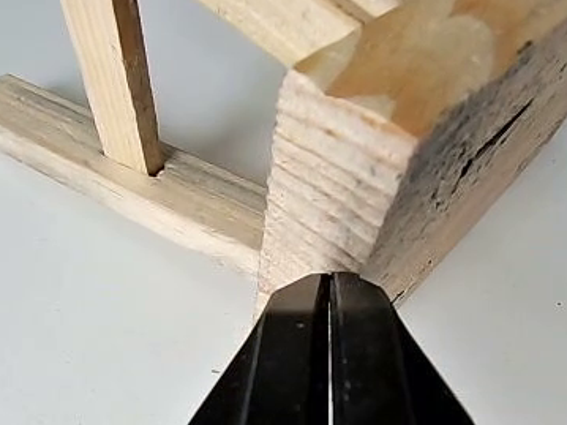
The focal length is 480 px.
The difference in camera distance, the point at (210, 337) minus the point at (401, 73), is 10.7 centimeters.
The distance from the camera to the point at (359, 255) is 9.3 centimeters.
The camera's distance to the point at (334, 147) comes out to 7.9 centimeters.
The point at (190, 299) is at a depth of 19.5 centimeters.
Relative to the camera, the point at (528, 10) sits at a depth of 9.0 centimeters.
From where the picture was taken, the point at (400, 157) is about 7.2 centimeters away.
The distance of the point at (400, 157) from the point at (190, 299) is about 14.2 centimeters.
